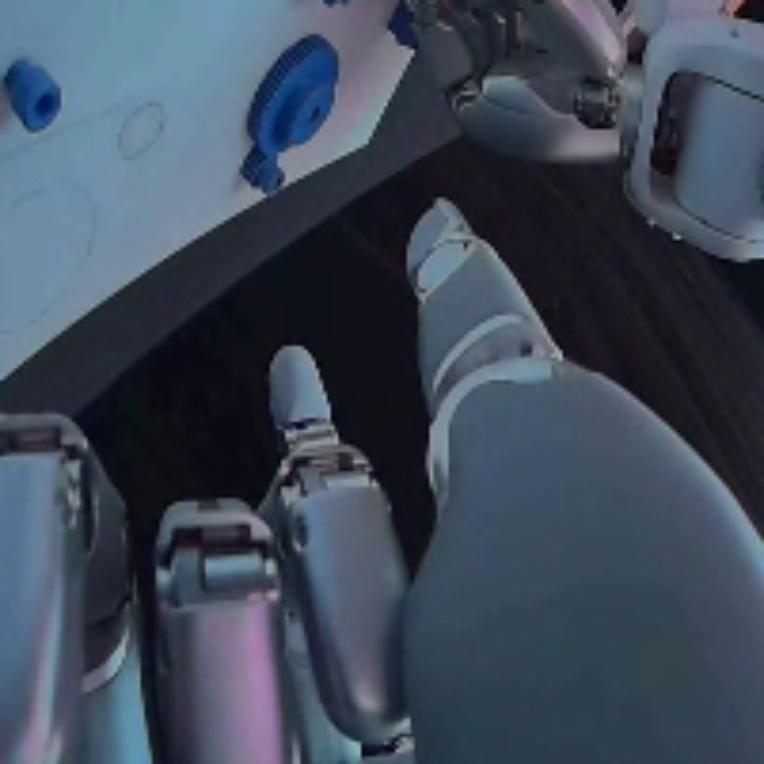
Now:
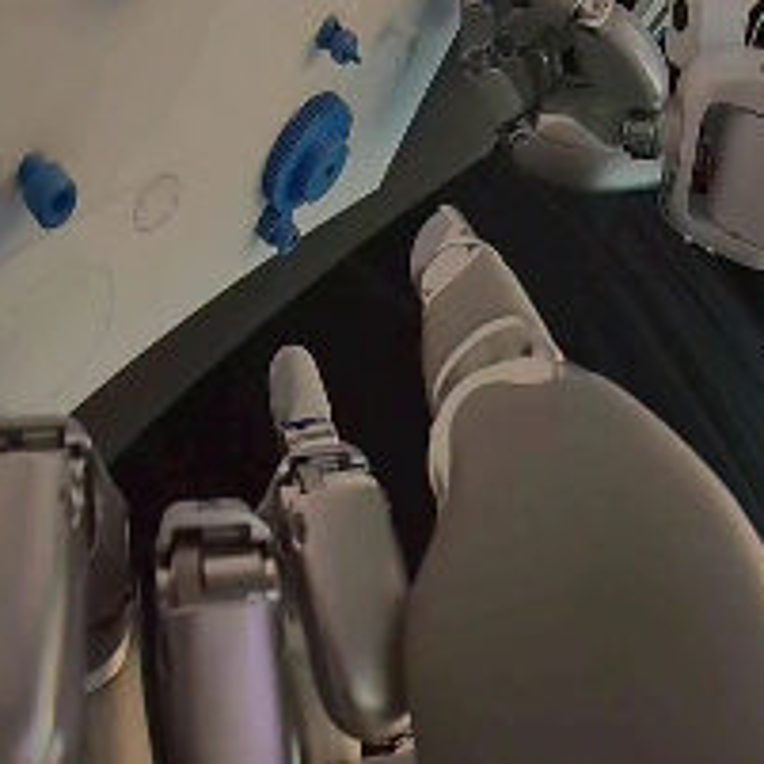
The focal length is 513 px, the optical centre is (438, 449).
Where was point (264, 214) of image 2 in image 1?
[249, 155]
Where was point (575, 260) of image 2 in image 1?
[568, 239]
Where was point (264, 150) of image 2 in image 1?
[250, 88]
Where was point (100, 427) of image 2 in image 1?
[81, 363]
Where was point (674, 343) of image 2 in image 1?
[664, 329]
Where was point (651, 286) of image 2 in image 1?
[643, 271]
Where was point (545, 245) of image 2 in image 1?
[537, 222]
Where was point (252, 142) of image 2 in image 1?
[239, 80]
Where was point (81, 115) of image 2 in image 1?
[69, 27]
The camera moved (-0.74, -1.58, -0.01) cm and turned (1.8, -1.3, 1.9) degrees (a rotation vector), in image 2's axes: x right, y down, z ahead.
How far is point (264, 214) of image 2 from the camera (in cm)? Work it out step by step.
Same point in image 1: (249, 155)
Lens distortion: too large to triangulate
Depth by eye ~ 27.3 cm
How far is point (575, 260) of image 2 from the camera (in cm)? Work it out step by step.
Same point in image 1: (568, 239)
Lens distortion: too large to triangulate
Depth by eye ~ 144.6 cm
